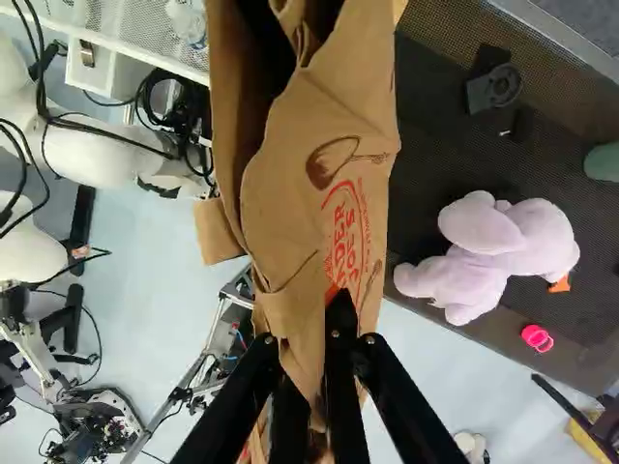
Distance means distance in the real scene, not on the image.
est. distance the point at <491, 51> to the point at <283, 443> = 66.3 centimeters.
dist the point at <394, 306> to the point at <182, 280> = 126.4 centimeters.
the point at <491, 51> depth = 43.1 centimeters.
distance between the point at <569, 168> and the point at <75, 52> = 114.7 centimeters.
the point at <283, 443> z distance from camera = 8.1 centimeters.
